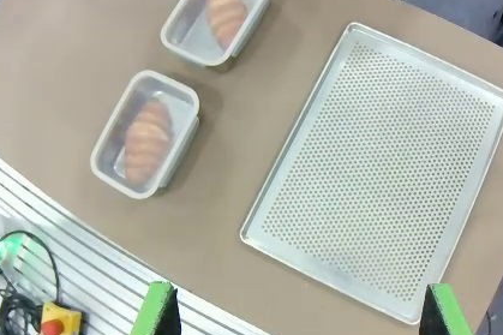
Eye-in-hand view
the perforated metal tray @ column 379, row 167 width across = 0.308 m
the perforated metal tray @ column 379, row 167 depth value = 0.673 m
